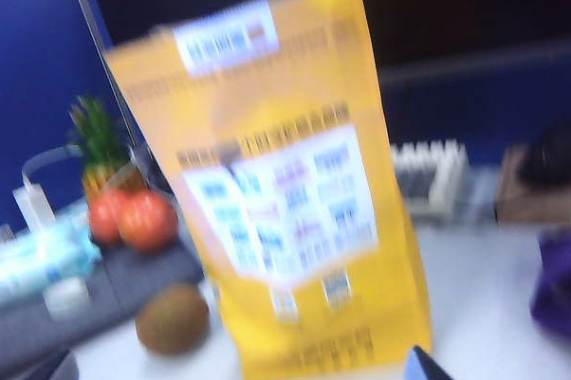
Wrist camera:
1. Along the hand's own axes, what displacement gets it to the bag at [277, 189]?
Right by 0.1 inches, down by 2.3 inches, forward by 6.5 inches.
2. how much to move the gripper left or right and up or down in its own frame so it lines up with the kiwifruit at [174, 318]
Left by 3.9 inches, down by 9.4 inches.
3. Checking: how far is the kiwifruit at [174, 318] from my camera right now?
Around 16.1 inches.
